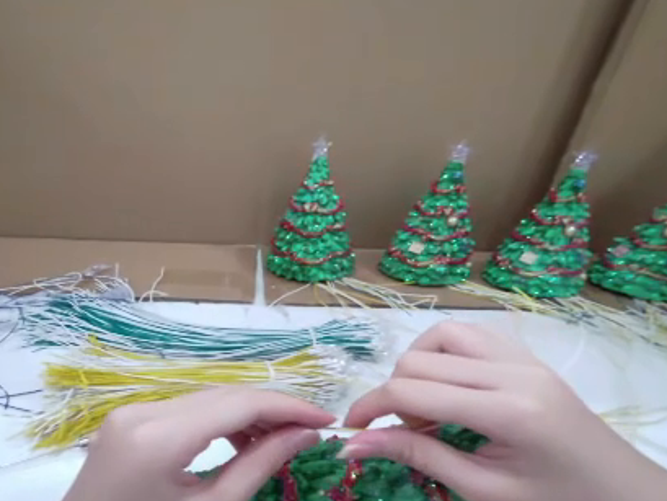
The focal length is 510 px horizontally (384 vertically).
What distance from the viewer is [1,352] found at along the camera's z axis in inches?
14.76

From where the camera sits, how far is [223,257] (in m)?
0.61

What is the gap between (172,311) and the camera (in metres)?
0.47

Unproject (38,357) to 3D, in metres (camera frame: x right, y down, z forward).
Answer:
(-0.238, 0.115, 0.373)

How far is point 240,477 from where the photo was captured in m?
0.18

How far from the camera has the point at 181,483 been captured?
173 millimetres

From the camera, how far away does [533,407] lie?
0.18 m

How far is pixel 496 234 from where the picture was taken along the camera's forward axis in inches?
27.83

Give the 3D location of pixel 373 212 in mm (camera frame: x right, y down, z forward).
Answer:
(47, -62, 669)

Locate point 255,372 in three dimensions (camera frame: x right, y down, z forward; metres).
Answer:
(-0.057, 0.117, 0.357)

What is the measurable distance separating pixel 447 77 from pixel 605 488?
1.852 ft

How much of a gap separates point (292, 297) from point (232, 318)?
7.5cm

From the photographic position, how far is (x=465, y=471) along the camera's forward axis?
0.632 ft

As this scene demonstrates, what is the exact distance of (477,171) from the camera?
0.67m

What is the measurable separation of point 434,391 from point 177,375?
0.707ft
